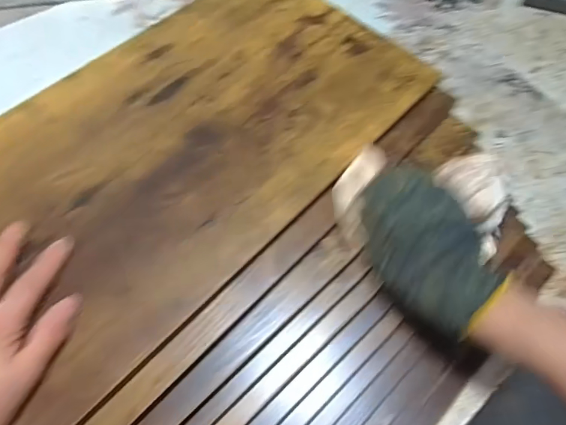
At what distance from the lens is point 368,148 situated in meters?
0.39

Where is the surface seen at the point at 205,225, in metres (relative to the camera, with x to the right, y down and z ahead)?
(-0.061, 0.012, 0.363)

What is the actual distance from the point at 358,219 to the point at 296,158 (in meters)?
0.08

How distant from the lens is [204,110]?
0.43m

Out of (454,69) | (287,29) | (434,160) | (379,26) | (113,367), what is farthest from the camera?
(379,26)

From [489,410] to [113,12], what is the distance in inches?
53.39

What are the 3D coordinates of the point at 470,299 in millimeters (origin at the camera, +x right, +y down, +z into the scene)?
(150, 69, 314)

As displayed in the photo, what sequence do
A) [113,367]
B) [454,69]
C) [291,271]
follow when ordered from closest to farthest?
[113,367] → [291,271] → [454,69]

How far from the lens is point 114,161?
0.40 meters

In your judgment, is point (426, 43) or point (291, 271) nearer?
point (291, 271)

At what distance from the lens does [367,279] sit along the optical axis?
37.1 cm

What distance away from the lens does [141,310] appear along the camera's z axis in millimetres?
333

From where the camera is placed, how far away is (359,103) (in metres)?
0.42

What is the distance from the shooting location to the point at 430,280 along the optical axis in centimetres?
31.3

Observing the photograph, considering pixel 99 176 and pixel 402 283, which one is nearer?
pixel 402 283

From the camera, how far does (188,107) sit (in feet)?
1.41

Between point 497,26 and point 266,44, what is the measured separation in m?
0.47

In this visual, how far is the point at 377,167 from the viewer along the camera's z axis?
37.3cm

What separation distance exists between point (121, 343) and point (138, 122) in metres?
0.21

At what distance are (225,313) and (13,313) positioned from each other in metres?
0.14

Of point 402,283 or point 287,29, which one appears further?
point 287,29

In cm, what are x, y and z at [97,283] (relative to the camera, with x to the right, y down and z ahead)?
(-13.8, 5.5, 34.2)
